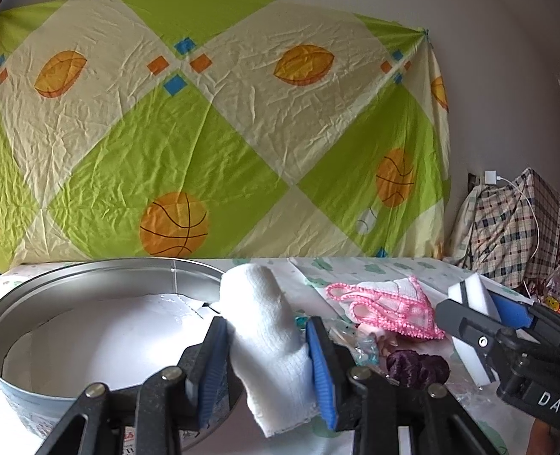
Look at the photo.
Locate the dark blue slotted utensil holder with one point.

I can't spot any dark blue slotted utensil holder.

how far past the spot at pixel column 315, row 439 is the spot at pixel column 199, row 206, depth-wise
Tell me briefly.

My estimate is 37.3 centimeters.

Any rolled white cloth in view? Return a boolean.

True

Is a dark purple scrunchie in the frame? Return a boolean.

True

Do you see a patterned sheet anywhere? Return a boolean.

True

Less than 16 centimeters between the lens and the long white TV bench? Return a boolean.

I can't see the long white TV bench here.

